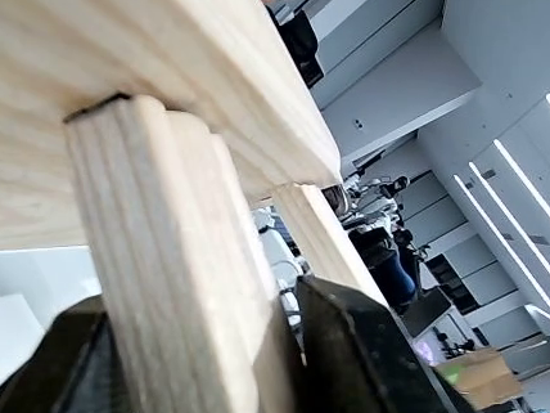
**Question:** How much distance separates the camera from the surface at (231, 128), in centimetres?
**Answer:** 10.1 centimetres

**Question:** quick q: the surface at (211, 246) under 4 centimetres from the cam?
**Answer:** no

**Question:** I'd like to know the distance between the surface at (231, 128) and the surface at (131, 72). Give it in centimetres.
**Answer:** 3.8 centimetres

